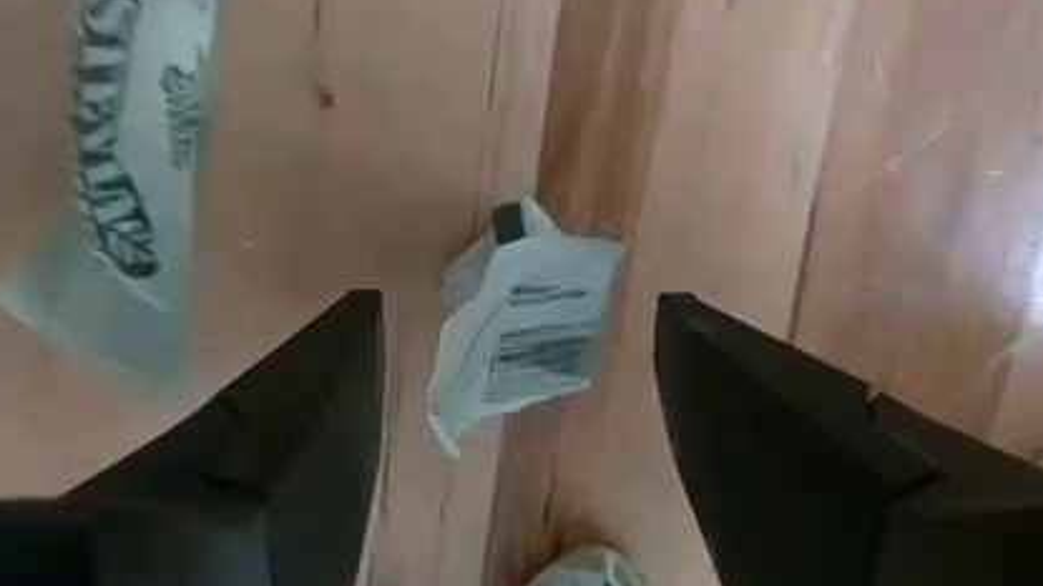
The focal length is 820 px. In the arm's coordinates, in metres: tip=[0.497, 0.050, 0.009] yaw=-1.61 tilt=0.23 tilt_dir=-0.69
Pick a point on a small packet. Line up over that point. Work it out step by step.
Small packet: at (518, 315)
Going straight down, the gripper lands at: (534, 322)
Offset right in the picture ≈ -0.003 m
Offset up in the picture ≈ 0.003 m
Picture right, in the arm's axes = (cos(yaw), sin(yaw)) = (cos(-1.61), sin(-1.61)) = (-0.039, -0.999)
Picture up, in the arm's axes = (-sin(yaw), cos(yaw)) = (0.999, -0.039)
Move = offset right * picture right + offset up * picture up = -0.003 * (-0.039, -0.999) + 0.003 * (0.999, -0.039) = (0.003, 0.003) m
Target = tip + move = (0.497, 0.050) + (0.003, 0.003) = (0.500, 0.053) m
Distance to move = sqrt(0.003^2 + 0.003^2) = 0.004 m
Lined up to begin with (within 0.02 m)? 0.004 < 0.02, so yes
